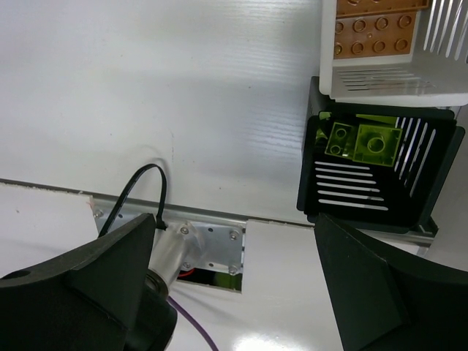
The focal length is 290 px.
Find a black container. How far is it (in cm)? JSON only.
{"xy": [393, 199], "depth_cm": 21.8}
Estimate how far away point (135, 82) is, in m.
0.288
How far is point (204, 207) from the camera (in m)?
0.350
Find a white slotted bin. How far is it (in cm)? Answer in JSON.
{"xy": [428, 77], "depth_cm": 18.6}
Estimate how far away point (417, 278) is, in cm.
6.7
